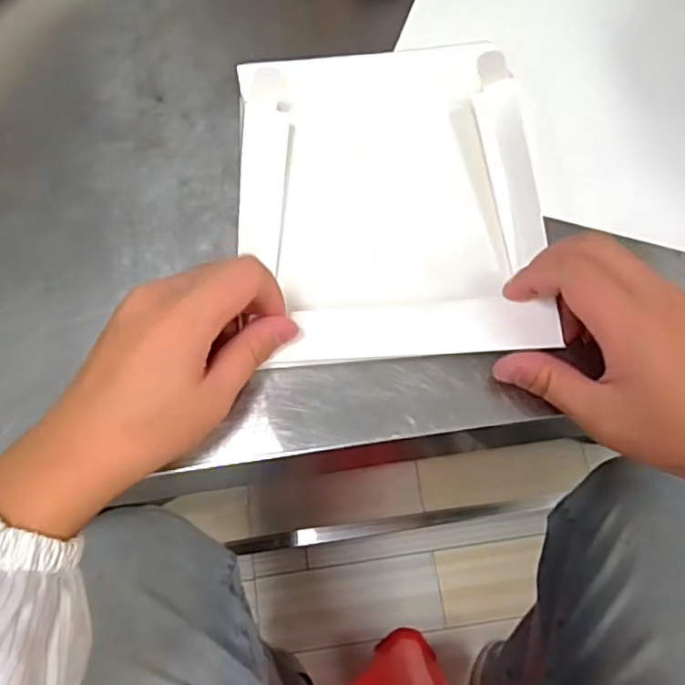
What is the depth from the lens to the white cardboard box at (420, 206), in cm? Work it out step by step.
Edge pixels: (238, 215), (542, 215)
Real size parallel to the image plane ≈ 18.8 cm
Size in pixels = 542 − 238 = 304 px
Focal length ≈ 630 px
Depth = focal length × real size ÷ size in pixels = 630 × 18.8 ÷ 304 = 39.0 cm
